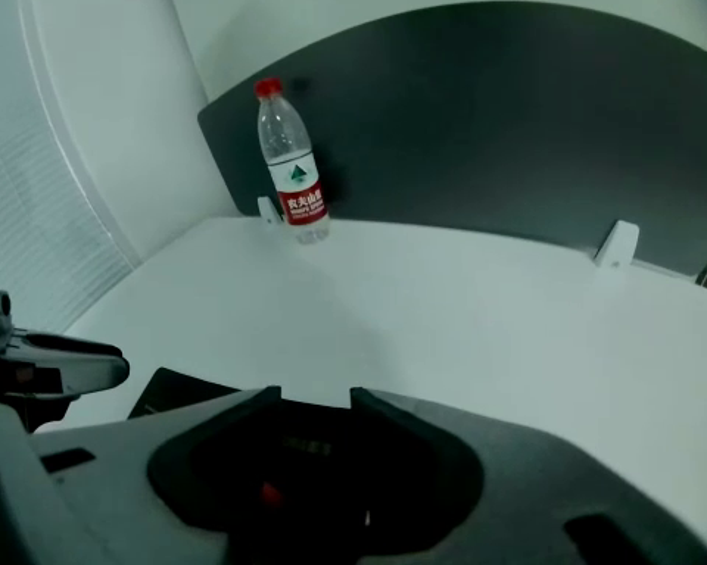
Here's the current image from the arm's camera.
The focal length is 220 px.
**Question:** Say the depth of pixel 485,252. Answer in millimetres.
**Answer:** 251

**Question:** camera to pixel 114,208 longer than camera to pixel 485,181? (yes/no)
**Answer:** yes

**Question:** At what distance from the camera does pixel 307,242 appear, in millimetres?
**Answer:** 325

**Question:** Pixel 317,353 is how far from the camera, in millimetres?
**Answer:** 186

